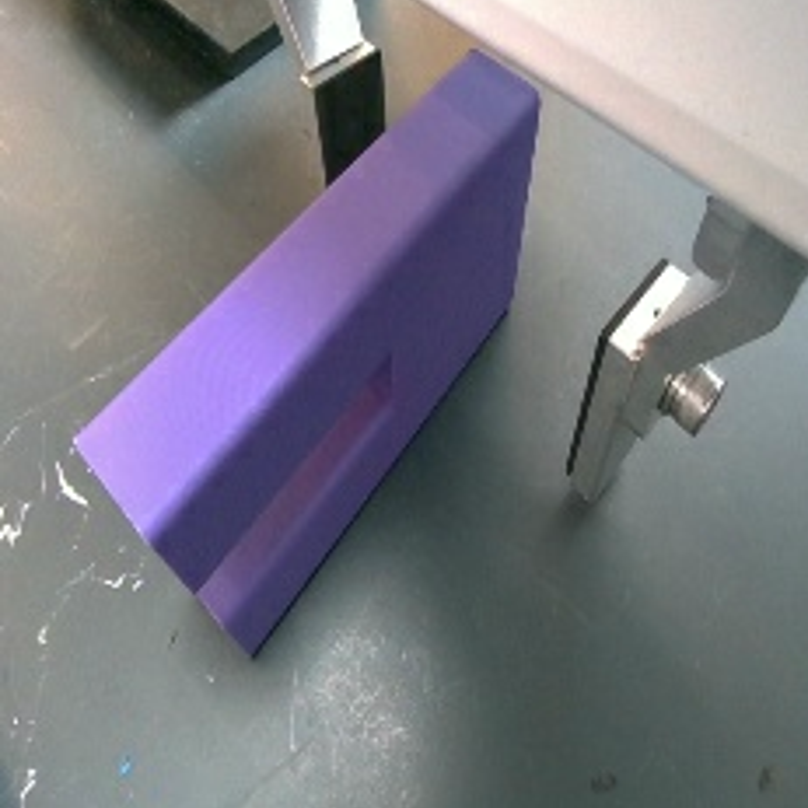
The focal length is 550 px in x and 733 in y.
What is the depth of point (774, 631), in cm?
12.4
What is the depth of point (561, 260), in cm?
16.7
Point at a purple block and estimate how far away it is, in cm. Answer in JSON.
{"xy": [260, 435], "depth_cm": 8.7}
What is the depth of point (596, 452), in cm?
12.9
